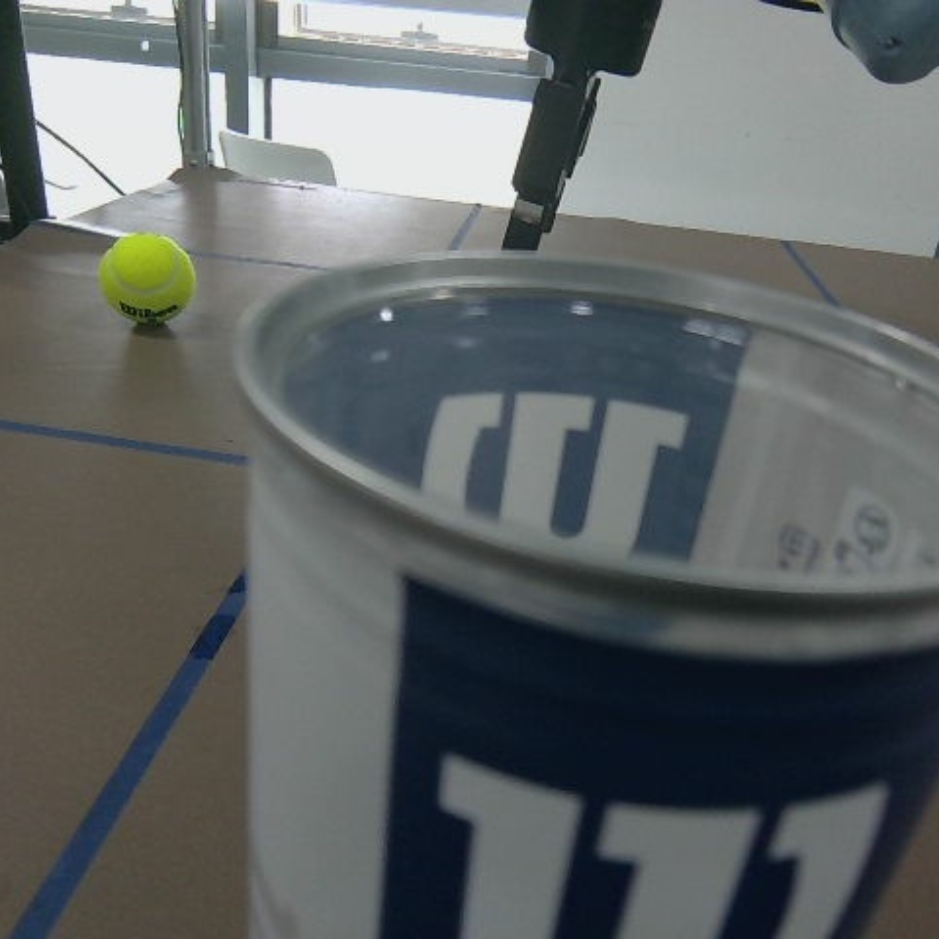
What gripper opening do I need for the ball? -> 6.6 cm.
